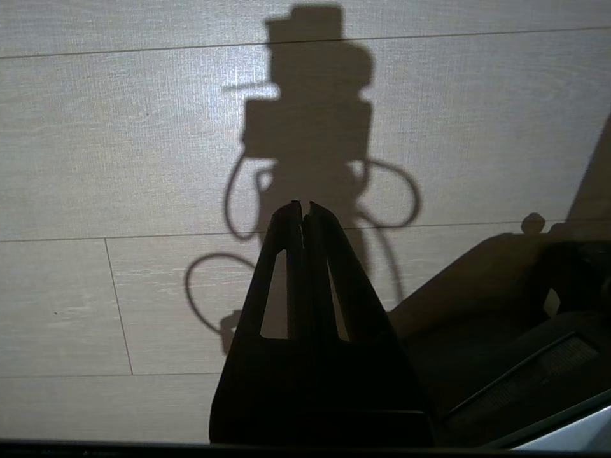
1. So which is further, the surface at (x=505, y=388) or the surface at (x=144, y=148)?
the surface at (x=144, y=148)
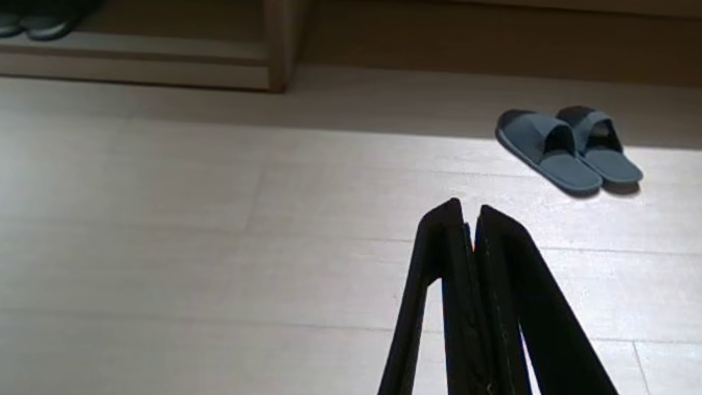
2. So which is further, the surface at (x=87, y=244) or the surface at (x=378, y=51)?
the surface at (x=378, y=51)
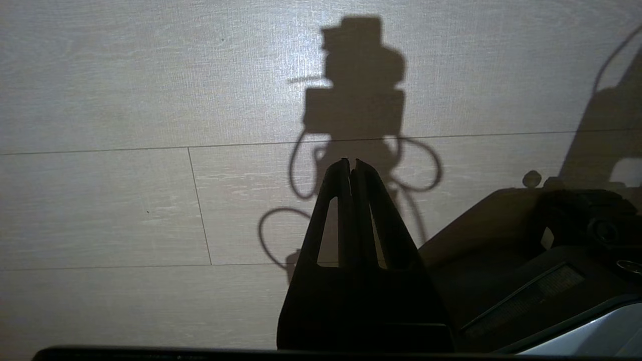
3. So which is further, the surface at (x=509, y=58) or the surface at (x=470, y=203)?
the surface at (x=470, y=203)
